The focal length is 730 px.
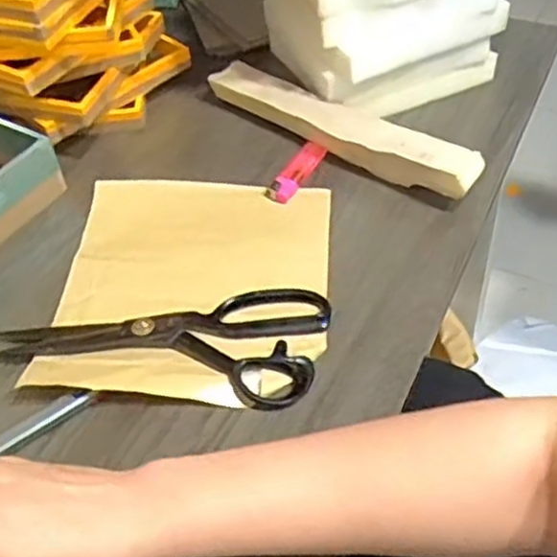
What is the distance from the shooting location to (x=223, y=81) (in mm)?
713

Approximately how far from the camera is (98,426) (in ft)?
1.62

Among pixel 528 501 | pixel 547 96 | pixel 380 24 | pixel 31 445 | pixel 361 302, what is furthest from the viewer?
pixel 547 96

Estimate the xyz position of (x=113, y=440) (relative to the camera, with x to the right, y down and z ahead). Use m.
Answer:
(-0.108, 0.106, 0.489)

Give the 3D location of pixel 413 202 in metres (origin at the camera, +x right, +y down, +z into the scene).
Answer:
(0.116, -0.065, 0.625)

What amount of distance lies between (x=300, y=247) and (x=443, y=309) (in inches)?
4.90

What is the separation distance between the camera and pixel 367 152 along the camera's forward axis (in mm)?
627

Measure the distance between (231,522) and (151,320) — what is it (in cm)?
19.3

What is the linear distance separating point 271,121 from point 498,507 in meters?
0.44

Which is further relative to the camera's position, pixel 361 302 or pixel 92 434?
pixel 361 302

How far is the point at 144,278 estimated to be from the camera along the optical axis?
0.57m

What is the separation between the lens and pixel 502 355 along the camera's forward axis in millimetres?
1359

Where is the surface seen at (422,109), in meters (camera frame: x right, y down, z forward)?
(0.141, -0.165, 0.709)

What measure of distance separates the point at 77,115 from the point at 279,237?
0.21m

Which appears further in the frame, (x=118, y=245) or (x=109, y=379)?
(x=118, y=245)

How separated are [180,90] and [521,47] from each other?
366 millimetres

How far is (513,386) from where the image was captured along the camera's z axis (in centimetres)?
135.5

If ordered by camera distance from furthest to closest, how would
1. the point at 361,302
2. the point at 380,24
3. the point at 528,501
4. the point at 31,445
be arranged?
the point at 380,24 > the point at 361,302 > the point at 31,445 > the point at 528,501

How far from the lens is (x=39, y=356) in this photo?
528 millimetres

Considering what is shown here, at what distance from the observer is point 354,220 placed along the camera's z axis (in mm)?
618

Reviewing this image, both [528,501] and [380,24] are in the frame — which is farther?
[380,24]

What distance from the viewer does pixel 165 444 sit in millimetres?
487

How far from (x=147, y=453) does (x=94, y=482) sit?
92 mm
